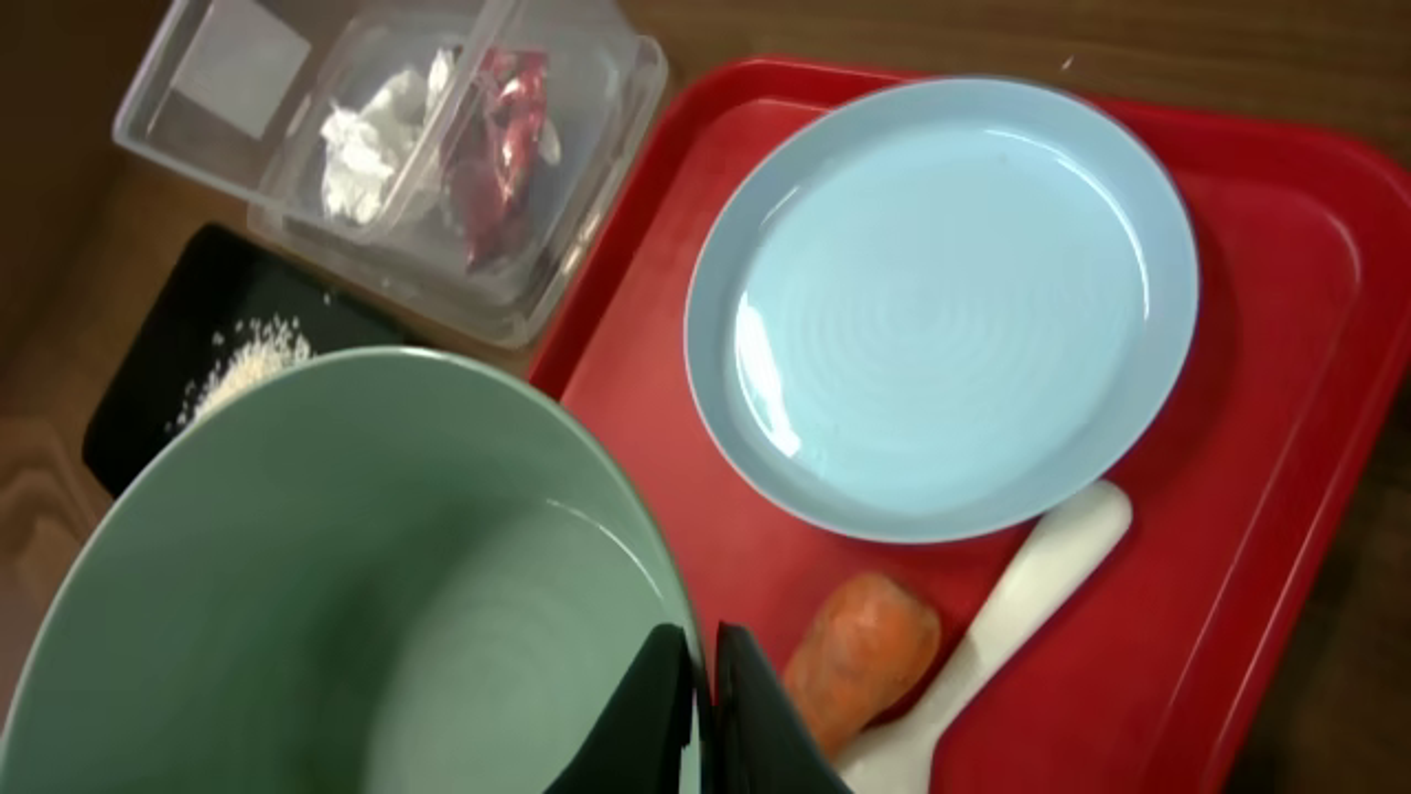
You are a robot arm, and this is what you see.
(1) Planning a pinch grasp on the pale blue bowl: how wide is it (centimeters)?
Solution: Roughly 18.3cm.
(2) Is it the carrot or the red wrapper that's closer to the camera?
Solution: The closer one is the carrot.
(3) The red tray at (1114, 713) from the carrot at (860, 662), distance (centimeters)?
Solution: 8.0cm or so.
